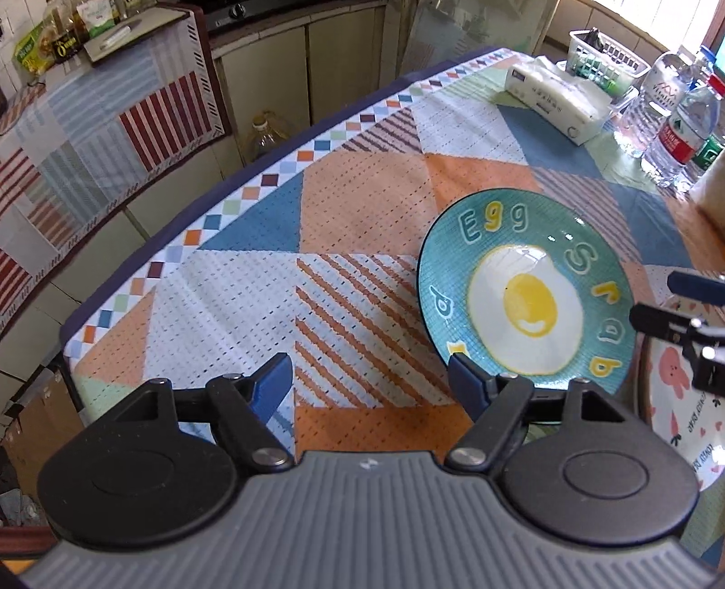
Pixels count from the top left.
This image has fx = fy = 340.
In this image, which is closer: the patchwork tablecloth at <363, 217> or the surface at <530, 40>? patchwork tablecloth at <363, 217>
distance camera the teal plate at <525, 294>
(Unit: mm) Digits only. 253
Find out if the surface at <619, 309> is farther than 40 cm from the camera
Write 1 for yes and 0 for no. 0
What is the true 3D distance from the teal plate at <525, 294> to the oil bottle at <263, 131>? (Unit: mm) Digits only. 1036
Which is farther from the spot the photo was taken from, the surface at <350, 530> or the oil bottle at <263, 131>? oil bottle at <263, 131>
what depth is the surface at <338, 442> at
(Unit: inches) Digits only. 8
